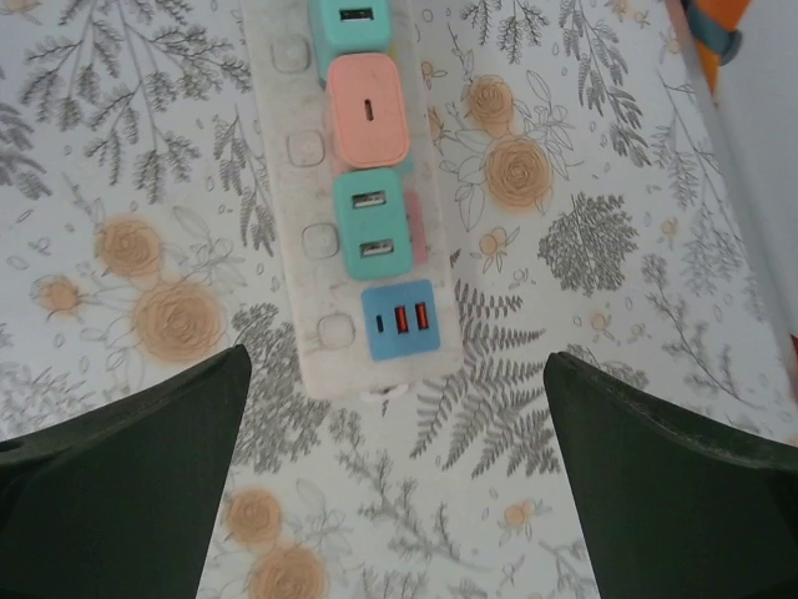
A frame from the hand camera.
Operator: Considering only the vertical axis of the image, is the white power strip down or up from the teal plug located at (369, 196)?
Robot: Down
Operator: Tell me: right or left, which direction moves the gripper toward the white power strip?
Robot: Left
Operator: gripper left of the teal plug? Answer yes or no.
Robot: No
